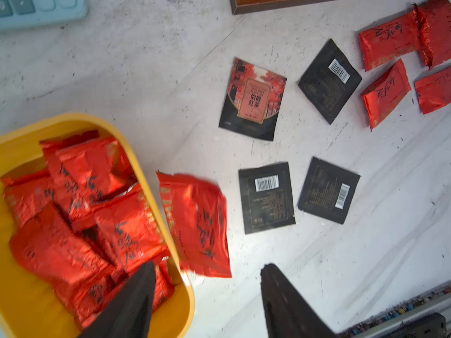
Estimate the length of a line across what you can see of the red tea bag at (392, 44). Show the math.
Actual size ≈ 5.1 cm
Opposite edges: (383, 23), (397, 56)
Size in the image = √((397 − 383)² + (56 − 23)²) = 36 px
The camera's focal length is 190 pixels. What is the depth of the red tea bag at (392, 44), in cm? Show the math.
Depth = focal length × actual size ÷ size in the image = 190 × 5.1 ÷ 36 = 26.9 cm
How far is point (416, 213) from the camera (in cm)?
33.5
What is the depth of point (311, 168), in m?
0.289
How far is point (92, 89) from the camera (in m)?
0.230
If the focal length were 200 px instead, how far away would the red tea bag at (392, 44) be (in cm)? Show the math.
Depth = focal length × actual size ÷ size in the image = 200 × 5.1 ÷ 36 = 28.3 cm
